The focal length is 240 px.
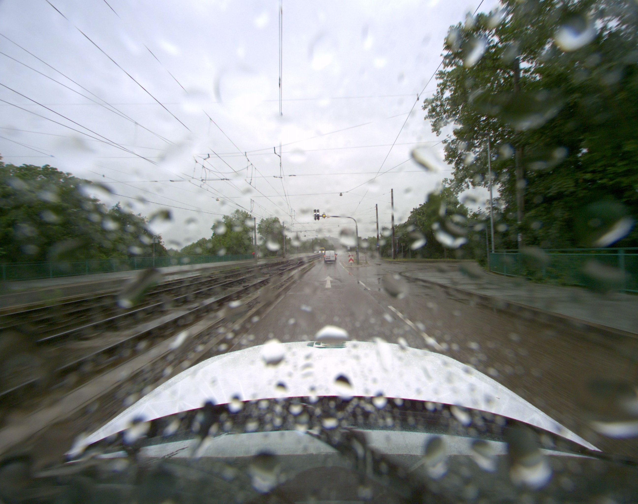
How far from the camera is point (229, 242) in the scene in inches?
1934

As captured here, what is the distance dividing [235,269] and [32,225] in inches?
543

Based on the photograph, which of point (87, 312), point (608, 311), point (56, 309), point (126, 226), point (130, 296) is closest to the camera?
point (608, 311)

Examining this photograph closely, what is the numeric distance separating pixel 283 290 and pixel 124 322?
15.8 ft

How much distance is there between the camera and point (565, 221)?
9970 millimetres

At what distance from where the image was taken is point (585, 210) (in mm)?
9955

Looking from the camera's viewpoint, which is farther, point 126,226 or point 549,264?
point 126,226

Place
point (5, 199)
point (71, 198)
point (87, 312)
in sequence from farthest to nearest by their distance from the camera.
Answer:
point (71, 198) > point (5, 199) > point (87, 312)

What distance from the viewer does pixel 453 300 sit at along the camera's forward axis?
725 cm

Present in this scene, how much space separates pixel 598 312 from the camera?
5.10m

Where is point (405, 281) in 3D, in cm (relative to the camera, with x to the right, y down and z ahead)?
(430, 158, 1246)

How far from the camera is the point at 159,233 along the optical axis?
178 ft

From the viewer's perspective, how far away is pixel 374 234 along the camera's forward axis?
963 inches

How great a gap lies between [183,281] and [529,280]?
16576 mm

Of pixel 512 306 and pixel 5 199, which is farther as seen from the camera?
pixel 5 199

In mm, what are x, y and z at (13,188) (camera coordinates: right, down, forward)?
(-20114, -3994, 15469)

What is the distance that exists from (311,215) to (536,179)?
737 inches

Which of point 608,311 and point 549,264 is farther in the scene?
point 549,264

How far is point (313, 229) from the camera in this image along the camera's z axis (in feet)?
87.9

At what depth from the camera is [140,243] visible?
4904 centimetres

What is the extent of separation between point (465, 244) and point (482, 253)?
25686mm

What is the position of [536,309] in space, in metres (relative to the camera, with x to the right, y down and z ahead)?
(4.94, 1.34, 5.54)

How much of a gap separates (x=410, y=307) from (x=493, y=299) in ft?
8.60
